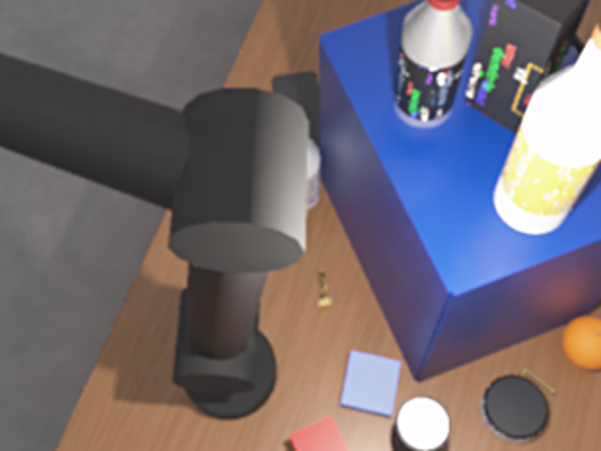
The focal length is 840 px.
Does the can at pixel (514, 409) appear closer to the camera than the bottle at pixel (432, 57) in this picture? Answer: No.
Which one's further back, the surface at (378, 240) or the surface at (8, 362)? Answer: The surface at (8, 362).
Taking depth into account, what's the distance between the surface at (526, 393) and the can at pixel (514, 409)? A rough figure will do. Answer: 1 in.
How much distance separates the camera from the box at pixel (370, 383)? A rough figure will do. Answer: 47 in.
